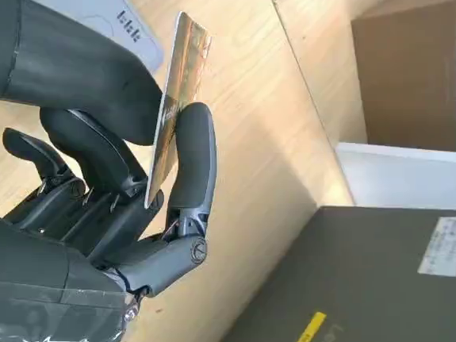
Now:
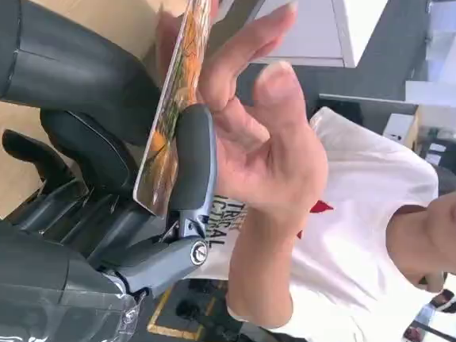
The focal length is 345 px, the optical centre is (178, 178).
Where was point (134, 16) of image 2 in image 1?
[288, 198]
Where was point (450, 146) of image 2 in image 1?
out of view
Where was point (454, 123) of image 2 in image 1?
out of view
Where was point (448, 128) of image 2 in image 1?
out of view
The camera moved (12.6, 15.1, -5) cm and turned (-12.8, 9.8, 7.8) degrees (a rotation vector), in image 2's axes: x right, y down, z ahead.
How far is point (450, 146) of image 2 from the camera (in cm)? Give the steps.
Match in image 1: out of view, so can't triangulate
Depth ≈ 199.7 cm
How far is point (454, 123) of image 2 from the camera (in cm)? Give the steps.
Match in image 1: out of view, so can't triangulate
Depth ≈ 197.0 cm
